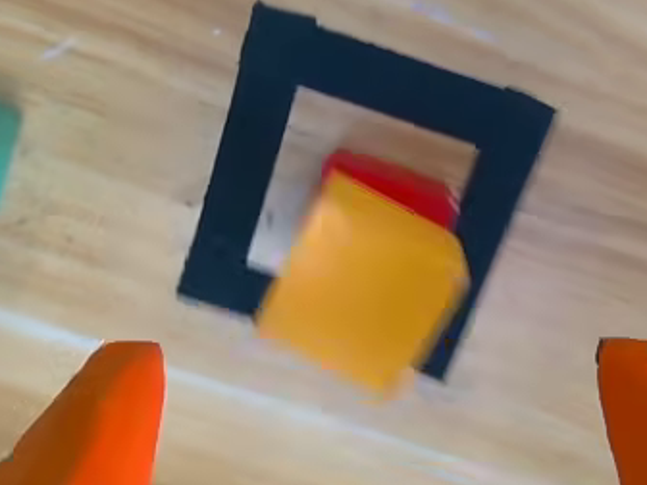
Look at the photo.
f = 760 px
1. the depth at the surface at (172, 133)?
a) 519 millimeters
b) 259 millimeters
b
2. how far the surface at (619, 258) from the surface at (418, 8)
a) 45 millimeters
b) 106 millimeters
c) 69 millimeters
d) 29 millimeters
b
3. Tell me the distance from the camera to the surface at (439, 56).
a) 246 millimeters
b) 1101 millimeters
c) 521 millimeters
a
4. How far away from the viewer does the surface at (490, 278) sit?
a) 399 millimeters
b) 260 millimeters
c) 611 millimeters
b
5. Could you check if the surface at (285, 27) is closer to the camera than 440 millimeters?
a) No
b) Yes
b
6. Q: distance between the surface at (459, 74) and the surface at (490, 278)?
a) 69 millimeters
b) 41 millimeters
a
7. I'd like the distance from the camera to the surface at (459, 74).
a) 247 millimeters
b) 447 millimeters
a
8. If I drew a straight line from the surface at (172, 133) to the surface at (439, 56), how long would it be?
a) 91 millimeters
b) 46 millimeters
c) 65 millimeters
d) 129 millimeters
a
